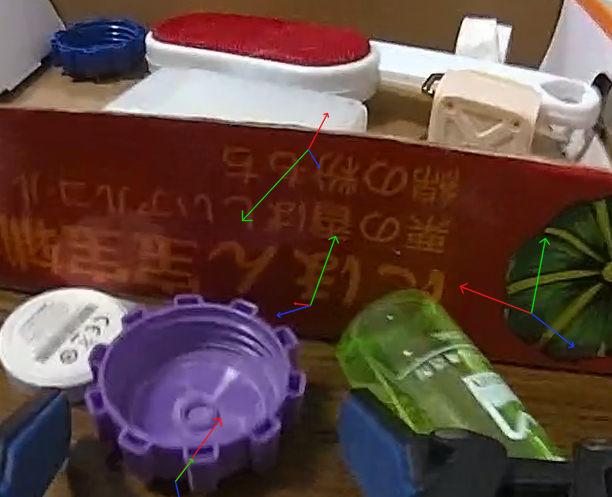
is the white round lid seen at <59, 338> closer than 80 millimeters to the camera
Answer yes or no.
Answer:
No.
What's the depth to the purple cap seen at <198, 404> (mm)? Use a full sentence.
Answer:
From the lens, the purple cap seen at <198, 404> is about 160 millimeters away.
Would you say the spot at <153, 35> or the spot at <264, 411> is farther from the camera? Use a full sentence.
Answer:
Seen from the camera, of the spot at <153, 35> and the spot at <264, 411> the further one is the spot at <153, 35>.
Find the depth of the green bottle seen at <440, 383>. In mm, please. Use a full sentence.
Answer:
The distance from the camera to the green bottle seen at <440, 383> is 148 millimeters.
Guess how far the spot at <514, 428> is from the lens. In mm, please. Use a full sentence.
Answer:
The depth at the spot at <514, 428> is 131 millimeters.
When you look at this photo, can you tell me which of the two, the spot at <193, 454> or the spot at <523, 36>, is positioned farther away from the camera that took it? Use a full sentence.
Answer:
Between the spot at <193, 454> and the spot at <523, 36>, the object deeper in the scene is the spot at <523, 36>.
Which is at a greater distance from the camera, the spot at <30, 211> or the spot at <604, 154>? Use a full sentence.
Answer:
Given the spot at <30, 211> and the spot at <604, 154>, the farther one from the lens is the spot at <604, 154>.
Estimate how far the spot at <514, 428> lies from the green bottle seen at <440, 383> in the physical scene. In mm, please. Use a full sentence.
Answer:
The estimated distance from the spot at <514, 428> to the green bottle seen at <440, 383> is 22 millimeters.
